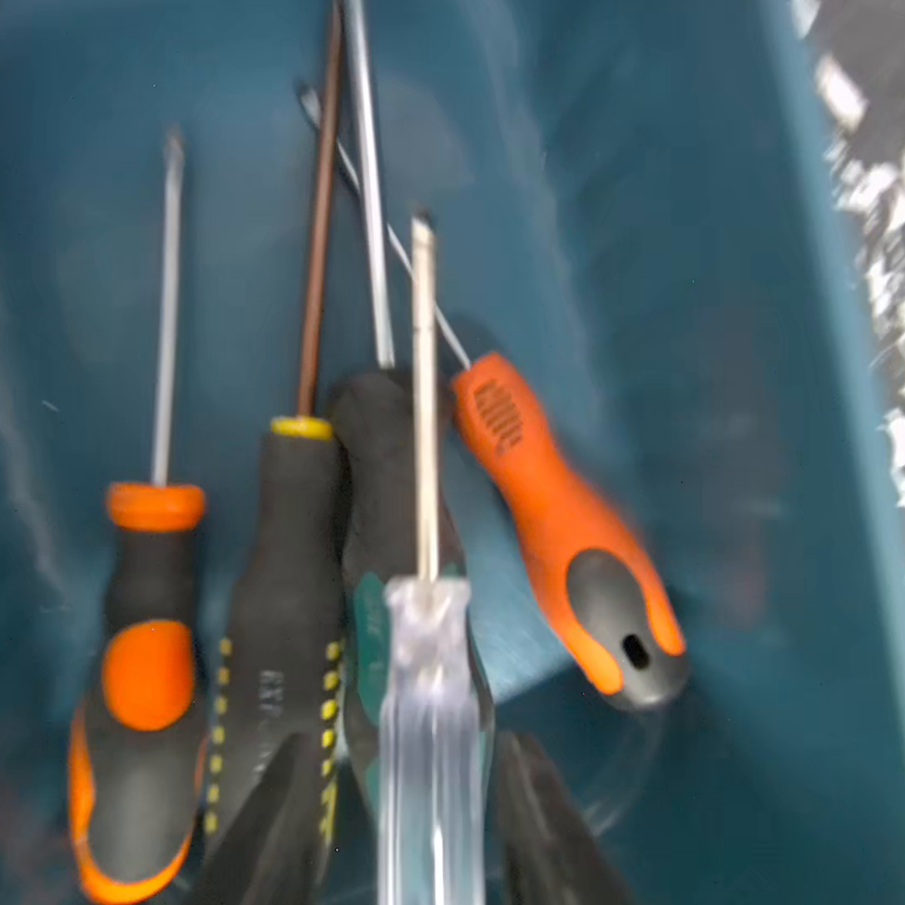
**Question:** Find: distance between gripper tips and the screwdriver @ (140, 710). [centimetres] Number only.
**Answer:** 5.7

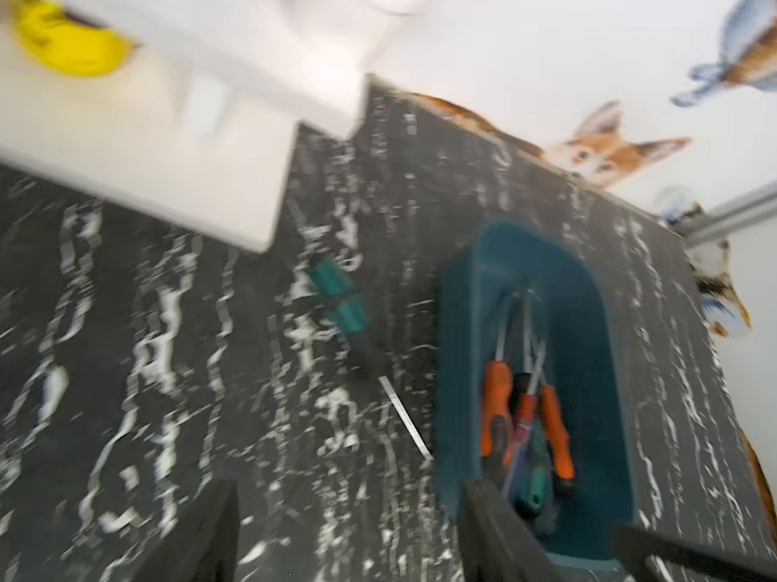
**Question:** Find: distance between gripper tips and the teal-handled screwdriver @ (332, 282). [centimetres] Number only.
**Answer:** 27.7

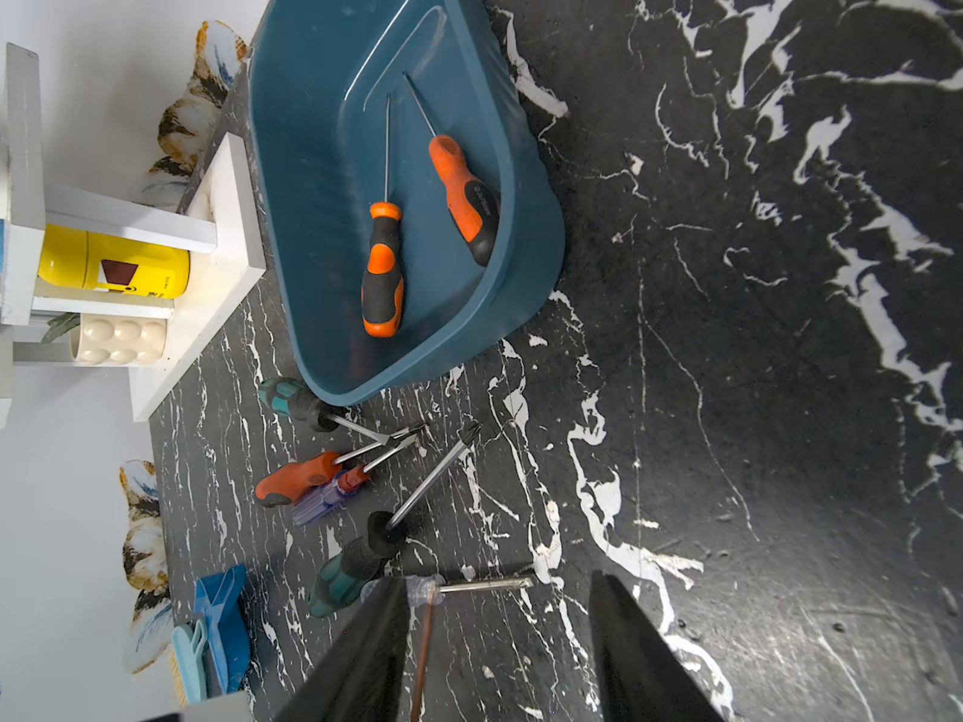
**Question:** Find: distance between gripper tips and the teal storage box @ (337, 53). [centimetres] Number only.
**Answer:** 34.6

